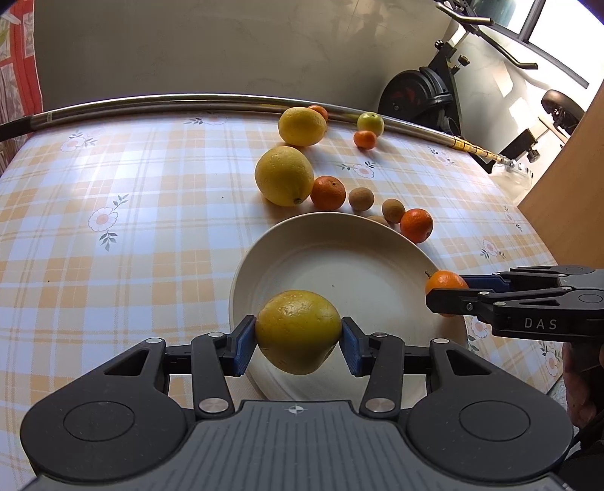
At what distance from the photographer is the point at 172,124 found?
338 millimetres

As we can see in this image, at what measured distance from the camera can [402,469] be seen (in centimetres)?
3.9

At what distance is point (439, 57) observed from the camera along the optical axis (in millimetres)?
934

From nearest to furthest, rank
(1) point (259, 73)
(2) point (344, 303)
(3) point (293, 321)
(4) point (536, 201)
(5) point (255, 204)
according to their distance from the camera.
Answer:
(3) point (293, 321) < (2) point (344, 303) < (5) point (255, 204) < (4) point (536, 201) < (1) point (259, 73)

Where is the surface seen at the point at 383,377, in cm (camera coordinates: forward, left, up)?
(7.3, -2.5, -3.5)

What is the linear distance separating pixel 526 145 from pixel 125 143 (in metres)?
1.102

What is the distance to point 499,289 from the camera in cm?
18.9

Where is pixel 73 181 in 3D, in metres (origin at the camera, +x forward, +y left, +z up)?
(0.236, 0.251, 0.083)

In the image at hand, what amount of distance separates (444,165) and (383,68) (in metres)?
1.208

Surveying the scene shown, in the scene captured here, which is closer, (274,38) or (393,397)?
(393,397)

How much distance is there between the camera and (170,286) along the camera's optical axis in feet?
0.660

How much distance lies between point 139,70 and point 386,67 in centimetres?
129.2

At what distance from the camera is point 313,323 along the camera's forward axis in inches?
4.90

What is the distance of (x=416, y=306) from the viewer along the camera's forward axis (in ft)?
0.787

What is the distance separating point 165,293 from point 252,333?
4.09 inches

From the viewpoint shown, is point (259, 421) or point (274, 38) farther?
point (274, 38)

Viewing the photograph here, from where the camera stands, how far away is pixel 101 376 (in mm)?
62

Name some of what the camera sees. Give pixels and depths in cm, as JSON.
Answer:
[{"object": "white plate", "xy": [340, 257], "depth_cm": 25.4}, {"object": "large yellow-green citrus", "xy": [297, 331], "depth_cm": 12.3}]
